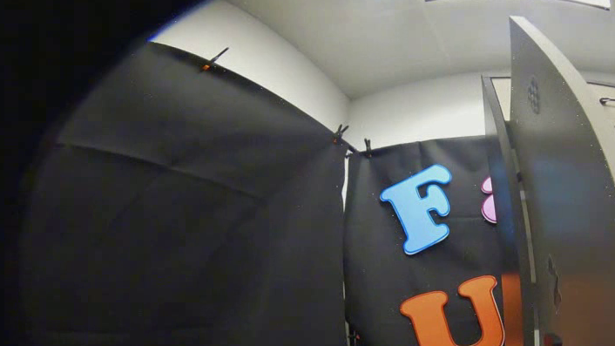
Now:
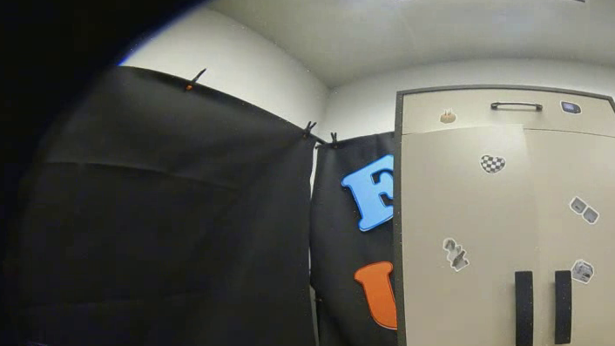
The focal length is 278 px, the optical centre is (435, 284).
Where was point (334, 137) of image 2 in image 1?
[367, 144]
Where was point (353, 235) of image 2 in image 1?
[396, 260]
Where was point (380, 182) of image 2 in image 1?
[427, 196]
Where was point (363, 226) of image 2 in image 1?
[409, 248]
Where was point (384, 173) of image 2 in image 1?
[432, 186]
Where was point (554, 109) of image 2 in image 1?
out of view
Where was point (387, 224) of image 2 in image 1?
[438, 246]
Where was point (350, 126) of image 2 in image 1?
[383, 135]
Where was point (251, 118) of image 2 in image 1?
[275, 111]
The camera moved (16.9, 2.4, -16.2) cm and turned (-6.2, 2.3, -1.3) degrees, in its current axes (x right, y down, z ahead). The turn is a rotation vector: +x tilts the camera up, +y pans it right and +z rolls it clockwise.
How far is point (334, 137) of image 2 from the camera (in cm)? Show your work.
Match in image 1: (367, 144)
Lens distortion: too large to triangulate
Estimated depth ≈ 102.2 cm
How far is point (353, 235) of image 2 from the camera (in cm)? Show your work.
Match in image 1: (396, 260)
Lens distortion: too large to triangulate
Estimated depth ≈ 104.8 cm
